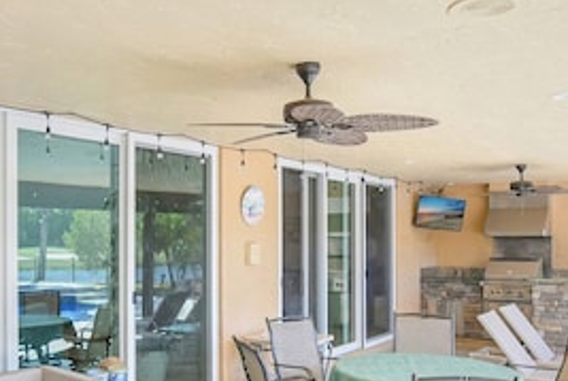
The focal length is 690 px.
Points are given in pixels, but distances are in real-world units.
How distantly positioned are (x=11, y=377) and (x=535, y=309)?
7.68 m

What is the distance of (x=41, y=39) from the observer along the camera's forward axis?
10.7 ft

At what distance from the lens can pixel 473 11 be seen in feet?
10.2

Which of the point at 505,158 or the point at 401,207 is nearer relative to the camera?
the point at 505,158

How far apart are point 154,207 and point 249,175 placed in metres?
1.38

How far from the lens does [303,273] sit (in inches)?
311

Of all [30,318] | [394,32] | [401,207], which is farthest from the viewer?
[401,207]

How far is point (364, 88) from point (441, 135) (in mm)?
2127

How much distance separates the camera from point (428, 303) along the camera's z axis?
11.0 meters

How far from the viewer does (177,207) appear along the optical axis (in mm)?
6188

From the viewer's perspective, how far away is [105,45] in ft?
11.1

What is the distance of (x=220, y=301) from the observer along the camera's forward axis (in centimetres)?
648

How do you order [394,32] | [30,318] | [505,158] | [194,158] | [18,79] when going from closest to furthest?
[394,32] → [18,79] → [30,318] → [194,158] → [505,158]

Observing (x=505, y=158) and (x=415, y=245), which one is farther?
(x=415, y=245)

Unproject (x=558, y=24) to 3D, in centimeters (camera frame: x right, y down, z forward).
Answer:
(120, -71, 333)

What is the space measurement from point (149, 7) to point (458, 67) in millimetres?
1866

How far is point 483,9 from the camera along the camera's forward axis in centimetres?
308

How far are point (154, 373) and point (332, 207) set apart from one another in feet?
11.9

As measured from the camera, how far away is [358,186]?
30.2 feet

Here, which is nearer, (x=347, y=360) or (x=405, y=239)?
(x=347, y=360)

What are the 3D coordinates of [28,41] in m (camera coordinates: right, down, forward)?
(-1.21, -0.69, 3.27)

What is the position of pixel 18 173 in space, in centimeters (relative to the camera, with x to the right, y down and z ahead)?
(-188, -12, 475)

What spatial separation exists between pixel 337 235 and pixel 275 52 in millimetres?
5437
